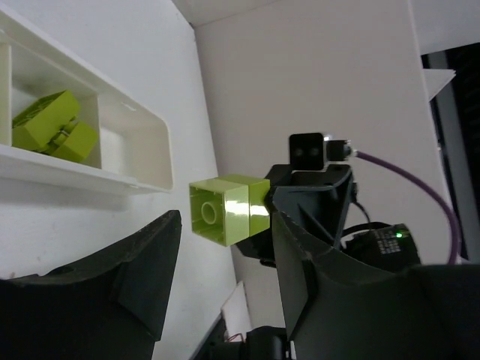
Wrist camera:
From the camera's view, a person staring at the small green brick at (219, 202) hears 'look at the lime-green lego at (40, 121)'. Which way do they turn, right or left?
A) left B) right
A) left

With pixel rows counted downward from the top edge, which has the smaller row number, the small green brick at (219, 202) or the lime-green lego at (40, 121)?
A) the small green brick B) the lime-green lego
B) the lime-green lego

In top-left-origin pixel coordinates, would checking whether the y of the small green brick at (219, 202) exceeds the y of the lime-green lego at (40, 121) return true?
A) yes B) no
A) yes

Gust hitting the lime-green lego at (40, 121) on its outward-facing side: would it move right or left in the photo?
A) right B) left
A) right

